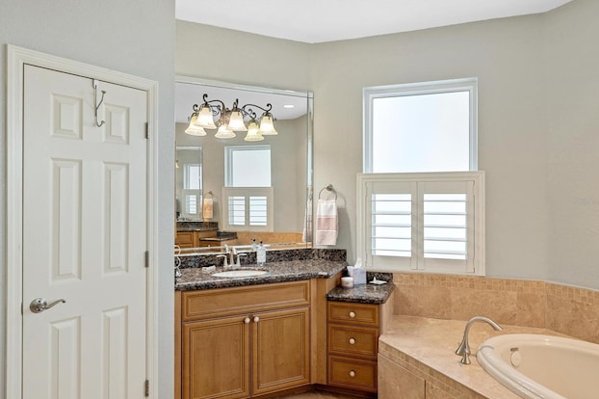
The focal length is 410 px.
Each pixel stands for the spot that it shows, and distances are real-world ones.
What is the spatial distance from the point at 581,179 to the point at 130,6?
2972mm

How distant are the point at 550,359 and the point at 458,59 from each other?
7.25 ft

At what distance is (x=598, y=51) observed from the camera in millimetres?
2682

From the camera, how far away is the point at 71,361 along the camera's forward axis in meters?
1.92

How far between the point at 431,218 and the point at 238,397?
1.90 meters

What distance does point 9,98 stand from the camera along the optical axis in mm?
1696

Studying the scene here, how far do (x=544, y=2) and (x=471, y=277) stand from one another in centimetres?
201

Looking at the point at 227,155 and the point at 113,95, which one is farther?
the point at 227,155

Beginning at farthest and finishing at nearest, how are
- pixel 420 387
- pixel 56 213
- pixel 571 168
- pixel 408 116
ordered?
pixel 408 116
pixel 571 168
pixel 420 387
pixel 56 213

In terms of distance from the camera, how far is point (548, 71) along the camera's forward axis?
2.96 m

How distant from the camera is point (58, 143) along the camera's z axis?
73.2 inches

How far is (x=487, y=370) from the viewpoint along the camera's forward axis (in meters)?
2.14

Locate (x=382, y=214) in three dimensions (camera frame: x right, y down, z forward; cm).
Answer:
(67, 12, 332)

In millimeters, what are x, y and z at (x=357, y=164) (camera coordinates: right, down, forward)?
(483, -291, 3407)

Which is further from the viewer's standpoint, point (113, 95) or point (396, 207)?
point (396, 207)

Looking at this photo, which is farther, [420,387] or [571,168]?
[571,168]

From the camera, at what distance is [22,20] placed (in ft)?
5.72

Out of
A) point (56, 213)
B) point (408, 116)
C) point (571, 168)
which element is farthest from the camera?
point (408, 116)

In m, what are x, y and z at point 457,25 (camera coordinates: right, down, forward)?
(1.23, -1.35, 3.20)

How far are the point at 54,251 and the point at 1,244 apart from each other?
214 mm

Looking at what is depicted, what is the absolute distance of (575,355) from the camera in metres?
2.49

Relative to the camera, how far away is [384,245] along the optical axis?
11.0 feet

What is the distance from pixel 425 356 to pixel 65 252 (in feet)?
6.54
